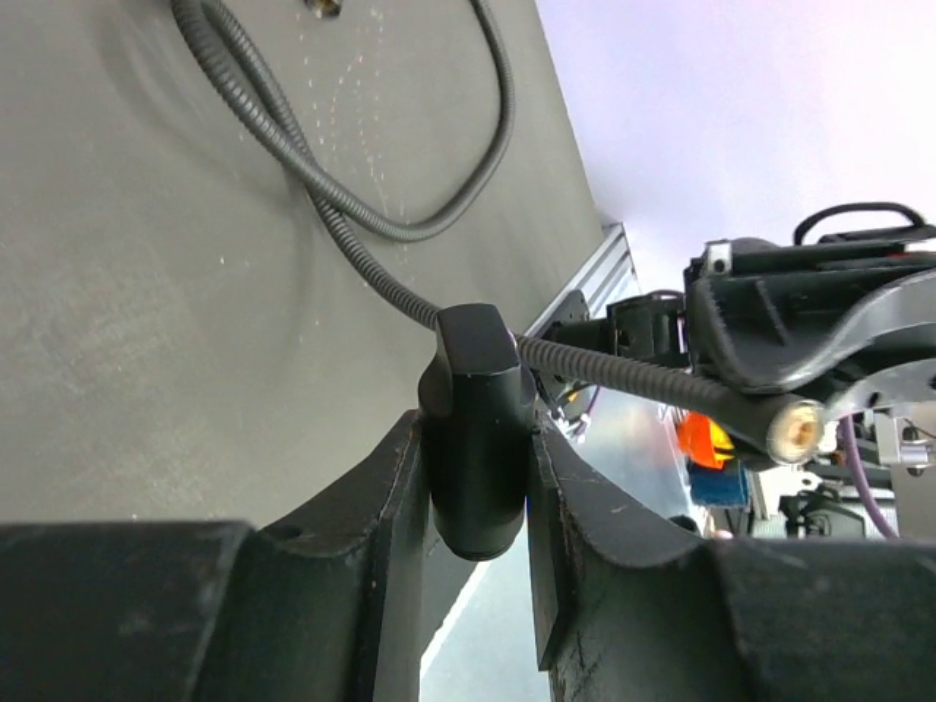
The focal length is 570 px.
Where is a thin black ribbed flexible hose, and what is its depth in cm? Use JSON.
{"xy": [220, 43], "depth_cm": 32.5}
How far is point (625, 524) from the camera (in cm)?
7.7
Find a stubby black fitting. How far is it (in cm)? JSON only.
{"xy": [476, 386], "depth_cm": 10.7}
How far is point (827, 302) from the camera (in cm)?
23.4
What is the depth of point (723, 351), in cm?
20.5
